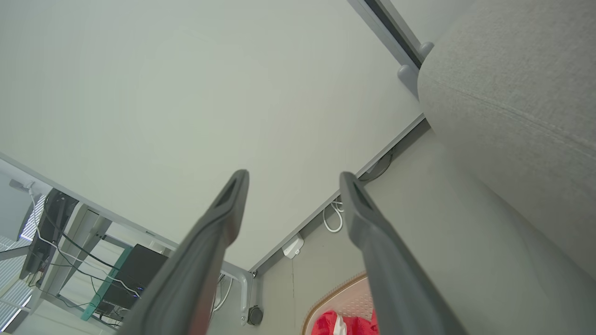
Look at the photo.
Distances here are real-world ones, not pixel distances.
### What distance is there between the spot at pixel (540, 113) and the spot at pixel (52, 182)?
Approximately 111.9 centimeters

### How far is the spot at pixel (471, 39) from me, looking through this camera?
Approximately 29.1 centimeters

### What's the length of the vector from the spot at pixel (439, 228) to the spot at pixel (481, 92)?
Approximately 39.8 centimeters

### Which has the lower depth value, the spot at pixel (52, 182) or the spot at pixel (540, 113)?
The spot at pixel (540, 113)

### What is the depth value of the spot at pixel (518, 130)?
Approximately 20.8 centimeters

### What's the distance to the spot at pixel (356, 288) from the camera position?
Approximately 47.3 centimeters

### Say the depth of the spot at pixel (439, 228).
Approximately 54.2 centimeters

